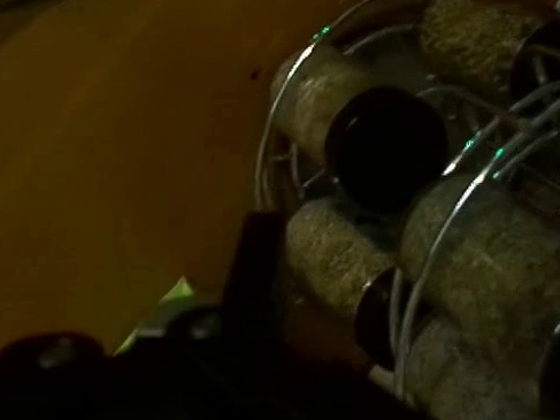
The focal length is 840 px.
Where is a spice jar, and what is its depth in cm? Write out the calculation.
Position in the image: (359, 122)
Endpoints: (318, 164), (392, 86)
Apparent span = √((392 − 318)² + (164 − 86)²) = 108 px
Actual span ≈ 3.8 cm
Depth = focal length × actual span / apparent span = 840 × 3.8 / 108 = 29.6 cm
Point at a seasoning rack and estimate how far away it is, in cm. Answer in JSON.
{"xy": [518, 159], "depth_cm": 26.9}
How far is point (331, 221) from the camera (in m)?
0.339
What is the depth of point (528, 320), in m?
0.210
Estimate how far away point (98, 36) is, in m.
0.348
